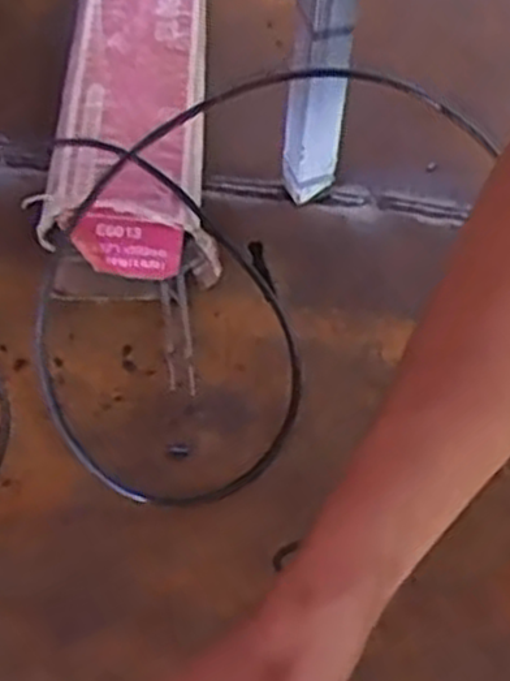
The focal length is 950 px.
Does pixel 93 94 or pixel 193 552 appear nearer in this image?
pixel 193 552

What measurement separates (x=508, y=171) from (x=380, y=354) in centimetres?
19.6

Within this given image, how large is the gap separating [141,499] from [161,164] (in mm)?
208

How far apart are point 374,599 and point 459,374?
0.084 m

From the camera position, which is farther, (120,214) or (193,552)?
(120,214)

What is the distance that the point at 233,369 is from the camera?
0.549 meters

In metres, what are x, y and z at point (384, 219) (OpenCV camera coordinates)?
(0.081, -0.075, 0.599)

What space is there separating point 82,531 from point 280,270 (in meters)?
0.197

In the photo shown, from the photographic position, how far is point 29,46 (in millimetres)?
739

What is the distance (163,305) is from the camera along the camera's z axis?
563 millimetres

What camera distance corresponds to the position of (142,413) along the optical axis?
532 mm

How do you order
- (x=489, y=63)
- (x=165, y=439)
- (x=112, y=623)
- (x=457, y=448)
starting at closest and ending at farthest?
(x=457, y=448) → (x=112, y=623) → (x=165, y=439) → (x=489, y=63)

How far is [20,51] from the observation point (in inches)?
28.82

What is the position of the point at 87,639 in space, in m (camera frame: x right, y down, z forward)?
(-0.081, 0.145, 0.456)

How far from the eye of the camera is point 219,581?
47.0 centimetres

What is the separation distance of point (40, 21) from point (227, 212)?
26.6cm

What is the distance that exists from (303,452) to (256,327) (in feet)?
0.288

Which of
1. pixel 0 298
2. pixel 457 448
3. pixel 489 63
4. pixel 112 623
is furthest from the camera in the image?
pixel 489 63

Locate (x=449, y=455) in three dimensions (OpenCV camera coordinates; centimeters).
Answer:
(6.8, 4.0, 33.0)

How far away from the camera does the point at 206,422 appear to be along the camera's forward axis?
0.530 meters

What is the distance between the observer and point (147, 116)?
1.979 feet

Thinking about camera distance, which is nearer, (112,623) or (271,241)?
(112,623)

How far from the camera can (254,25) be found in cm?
70.8
